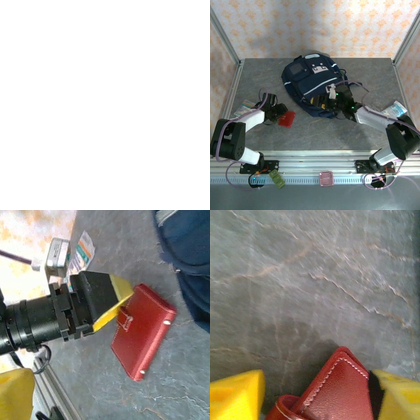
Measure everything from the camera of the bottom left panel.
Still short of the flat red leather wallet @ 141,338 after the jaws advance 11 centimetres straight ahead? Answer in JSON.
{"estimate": true}
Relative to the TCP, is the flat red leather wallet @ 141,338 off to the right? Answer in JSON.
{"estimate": true}
